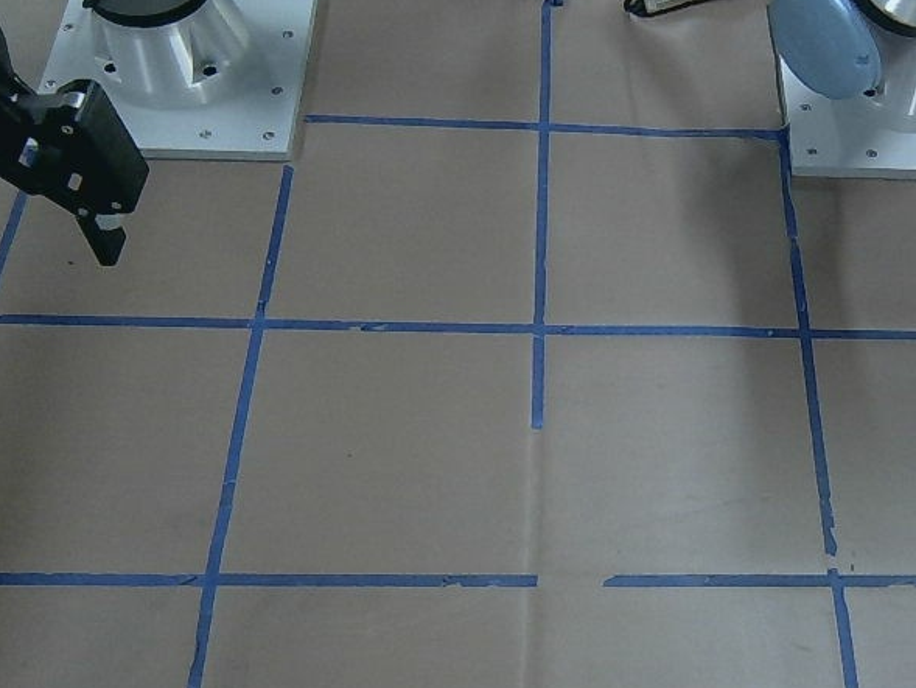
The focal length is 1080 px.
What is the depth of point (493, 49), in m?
1.146
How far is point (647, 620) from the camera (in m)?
0.837
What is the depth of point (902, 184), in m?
1.082
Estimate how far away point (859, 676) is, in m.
0.826
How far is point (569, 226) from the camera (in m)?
1.028
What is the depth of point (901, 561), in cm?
87.4
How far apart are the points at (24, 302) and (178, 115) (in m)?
0.238
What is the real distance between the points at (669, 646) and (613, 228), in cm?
41.3
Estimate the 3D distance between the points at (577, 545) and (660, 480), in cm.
9.2
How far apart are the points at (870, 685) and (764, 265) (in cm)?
40.4
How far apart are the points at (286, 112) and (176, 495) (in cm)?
41.6
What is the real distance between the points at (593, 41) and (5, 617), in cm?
77.9
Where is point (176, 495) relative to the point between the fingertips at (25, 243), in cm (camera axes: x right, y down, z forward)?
-5.0, 15.2, 31.2
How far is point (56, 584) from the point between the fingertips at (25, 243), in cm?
37.2
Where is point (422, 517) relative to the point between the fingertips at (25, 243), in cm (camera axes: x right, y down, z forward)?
14.8, 17.0, 31.1
